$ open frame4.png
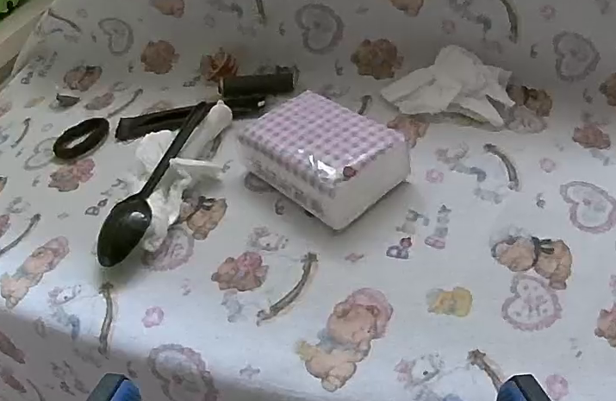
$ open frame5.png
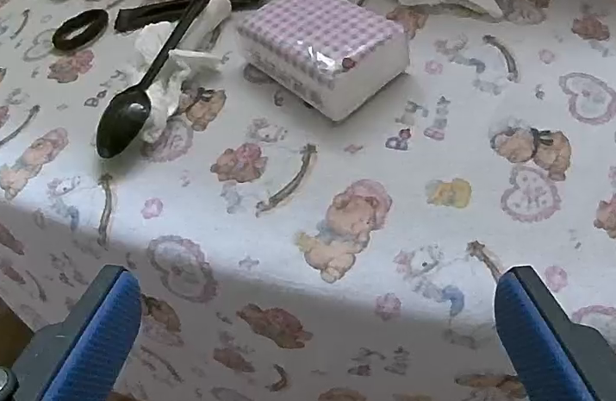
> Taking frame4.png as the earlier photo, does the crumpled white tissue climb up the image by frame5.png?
yes
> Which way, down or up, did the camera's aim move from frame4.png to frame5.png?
down
